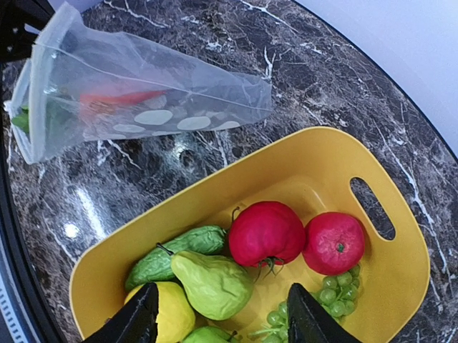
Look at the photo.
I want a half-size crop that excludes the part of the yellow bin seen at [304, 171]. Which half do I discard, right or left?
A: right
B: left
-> A: right
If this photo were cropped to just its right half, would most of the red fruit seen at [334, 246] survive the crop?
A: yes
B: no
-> A: yes
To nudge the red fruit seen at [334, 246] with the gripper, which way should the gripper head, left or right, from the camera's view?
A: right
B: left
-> A: right
